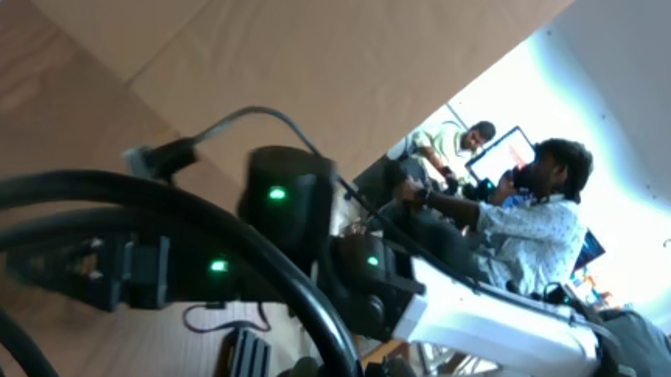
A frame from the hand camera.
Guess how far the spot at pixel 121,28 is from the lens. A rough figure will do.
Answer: The depth is 87 centimetres.
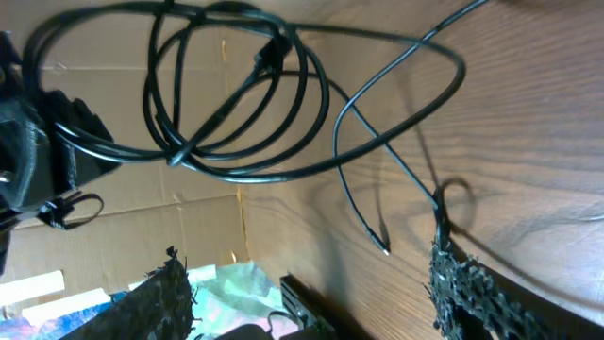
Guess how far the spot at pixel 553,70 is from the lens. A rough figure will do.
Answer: The depth is 17 centimetres.
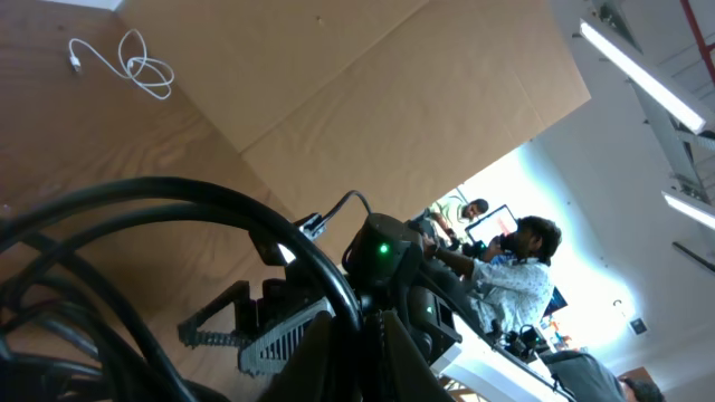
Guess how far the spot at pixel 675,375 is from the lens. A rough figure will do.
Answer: The depth is 413 centimetres.
